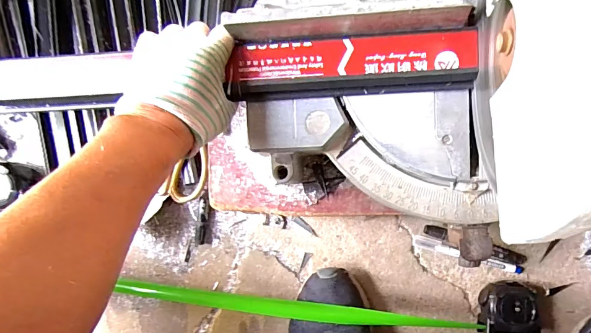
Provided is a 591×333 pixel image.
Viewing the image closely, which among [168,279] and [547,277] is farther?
[168,279]

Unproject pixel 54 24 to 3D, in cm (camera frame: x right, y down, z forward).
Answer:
(-28.9, -17.1, 50.3)

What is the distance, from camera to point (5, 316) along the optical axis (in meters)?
0.213

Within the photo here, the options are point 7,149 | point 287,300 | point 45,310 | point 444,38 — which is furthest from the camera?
point 7,149

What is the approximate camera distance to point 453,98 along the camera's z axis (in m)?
0.372

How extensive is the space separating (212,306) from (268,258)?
101 millimetres

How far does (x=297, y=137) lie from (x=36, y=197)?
0.746 feet

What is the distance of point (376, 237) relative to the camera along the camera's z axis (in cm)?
49.0

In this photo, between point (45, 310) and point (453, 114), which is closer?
point (45, 310)

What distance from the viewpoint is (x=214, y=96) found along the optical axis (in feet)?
1.219

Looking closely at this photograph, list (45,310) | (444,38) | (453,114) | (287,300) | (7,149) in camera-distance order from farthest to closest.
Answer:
(7,149) > (287,300) > (444,38) > (453,114) > (45,310)

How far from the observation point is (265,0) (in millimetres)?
476

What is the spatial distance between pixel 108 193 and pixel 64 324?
0.306 feet

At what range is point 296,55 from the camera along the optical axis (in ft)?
1.261

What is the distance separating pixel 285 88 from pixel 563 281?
1.426 ft

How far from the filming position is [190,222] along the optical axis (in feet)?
1.769

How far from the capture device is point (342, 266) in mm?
495

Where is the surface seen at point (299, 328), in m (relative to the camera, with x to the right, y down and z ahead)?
(0.007, 0.212, 0.473)

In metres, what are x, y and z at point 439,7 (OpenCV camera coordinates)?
(0.125, -0.136, 0.318)

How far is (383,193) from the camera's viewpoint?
404 millimetres

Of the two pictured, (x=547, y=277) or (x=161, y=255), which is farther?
(x=161, y=255)

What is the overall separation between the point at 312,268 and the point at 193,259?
172mm

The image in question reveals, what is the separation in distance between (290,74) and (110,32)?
0.266 meters
